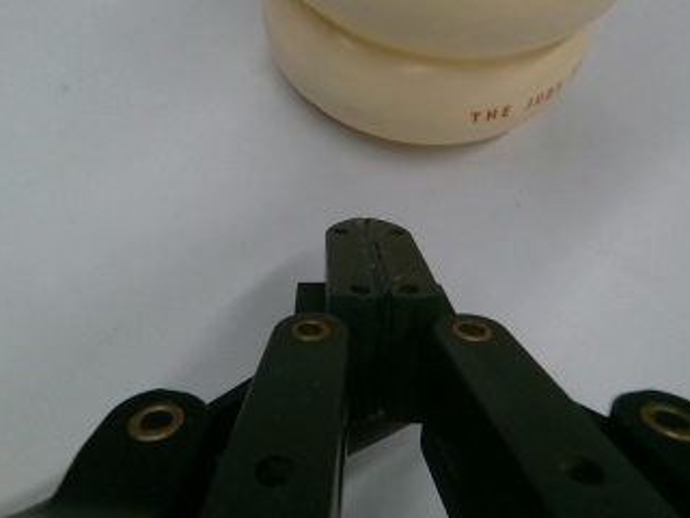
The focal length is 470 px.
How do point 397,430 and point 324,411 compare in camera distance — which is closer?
point 324,411

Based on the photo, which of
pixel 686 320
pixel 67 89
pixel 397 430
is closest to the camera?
pixel 397 430

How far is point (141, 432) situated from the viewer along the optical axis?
58 mm

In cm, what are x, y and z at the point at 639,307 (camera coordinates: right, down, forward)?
(8.1, 1.3, 13.0)

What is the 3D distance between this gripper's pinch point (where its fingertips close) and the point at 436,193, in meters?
0.04

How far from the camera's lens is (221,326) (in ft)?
0.39

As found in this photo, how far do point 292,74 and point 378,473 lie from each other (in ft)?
0.37

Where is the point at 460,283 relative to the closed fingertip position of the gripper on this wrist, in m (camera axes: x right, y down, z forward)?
(0.025, 0.005, 0.018)

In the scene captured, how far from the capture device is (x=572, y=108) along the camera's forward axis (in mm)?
162

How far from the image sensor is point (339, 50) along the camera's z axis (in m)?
0.12

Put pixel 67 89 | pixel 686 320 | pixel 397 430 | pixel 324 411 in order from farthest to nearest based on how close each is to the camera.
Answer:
pixel 67 89 > pixel 686 320 > pixel 397 430 > pixel 324 411

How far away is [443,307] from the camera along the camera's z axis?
8.2 cm

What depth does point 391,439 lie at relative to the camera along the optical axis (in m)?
0.11

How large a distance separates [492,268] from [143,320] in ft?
0.31

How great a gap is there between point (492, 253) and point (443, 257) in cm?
1.5

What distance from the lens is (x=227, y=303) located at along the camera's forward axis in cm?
12.2

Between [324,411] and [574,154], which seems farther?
[574,154]

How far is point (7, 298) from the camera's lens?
0.388 feet

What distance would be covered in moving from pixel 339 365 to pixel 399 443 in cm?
5.4

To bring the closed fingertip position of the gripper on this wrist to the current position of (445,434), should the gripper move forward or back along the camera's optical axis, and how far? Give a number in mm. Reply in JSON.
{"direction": "back", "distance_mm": 39}

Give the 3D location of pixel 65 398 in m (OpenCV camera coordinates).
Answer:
(-0.066, 0.033, 0.109)

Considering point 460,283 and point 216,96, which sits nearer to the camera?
point 460,283

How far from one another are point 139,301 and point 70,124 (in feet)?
0.22

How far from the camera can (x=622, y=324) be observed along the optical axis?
12.7 centimetres

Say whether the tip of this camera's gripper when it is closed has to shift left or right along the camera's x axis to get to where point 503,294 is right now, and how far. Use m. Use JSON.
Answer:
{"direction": "right", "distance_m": 0.036}

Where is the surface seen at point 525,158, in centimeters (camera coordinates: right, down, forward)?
(5.7, -3.2, 15.0)

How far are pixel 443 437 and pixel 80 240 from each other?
0.356 feet
